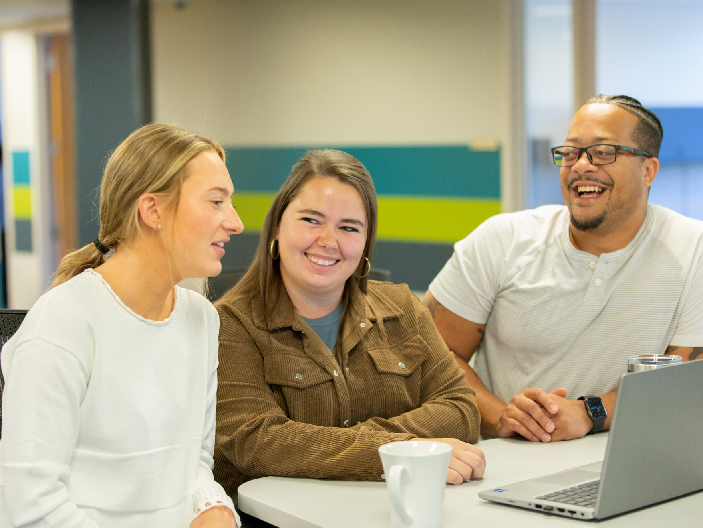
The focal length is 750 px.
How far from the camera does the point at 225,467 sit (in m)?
1.55

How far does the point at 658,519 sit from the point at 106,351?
86 centimetres

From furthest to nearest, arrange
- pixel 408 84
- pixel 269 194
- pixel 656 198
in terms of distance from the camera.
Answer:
pixel 269 194 > pixel 408 84 > pixel 656 198

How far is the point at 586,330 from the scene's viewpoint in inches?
79.0

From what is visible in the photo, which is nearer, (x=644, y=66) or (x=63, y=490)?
(x=63, y=490)

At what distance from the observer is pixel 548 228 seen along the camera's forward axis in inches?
84.5

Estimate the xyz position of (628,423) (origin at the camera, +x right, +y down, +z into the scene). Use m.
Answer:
(0.38, 0.22, 1.02)

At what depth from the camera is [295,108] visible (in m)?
5.30

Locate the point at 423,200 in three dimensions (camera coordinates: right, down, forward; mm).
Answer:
(442, -389, 4623)

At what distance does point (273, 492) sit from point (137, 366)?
1.04ft

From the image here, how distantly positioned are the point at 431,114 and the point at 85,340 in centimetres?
367

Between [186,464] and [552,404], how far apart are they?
30.2 inches

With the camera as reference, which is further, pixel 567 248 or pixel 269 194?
pixel 269 194

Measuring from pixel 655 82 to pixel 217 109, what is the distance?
3211 mm

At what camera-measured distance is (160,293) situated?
125cm

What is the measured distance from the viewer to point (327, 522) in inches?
44.6

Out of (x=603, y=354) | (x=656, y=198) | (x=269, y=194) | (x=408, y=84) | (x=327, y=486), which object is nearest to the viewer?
(x=327, y=486)

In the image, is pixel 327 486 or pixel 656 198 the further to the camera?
pixel 656 198

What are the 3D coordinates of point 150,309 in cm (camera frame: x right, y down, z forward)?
(-33, 7, 125)

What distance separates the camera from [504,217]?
2224 millimetres

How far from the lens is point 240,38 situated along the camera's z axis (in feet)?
18.3

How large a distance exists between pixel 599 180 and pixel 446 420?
0.86m

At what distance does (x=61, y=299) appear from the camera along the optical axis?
44.5 inches
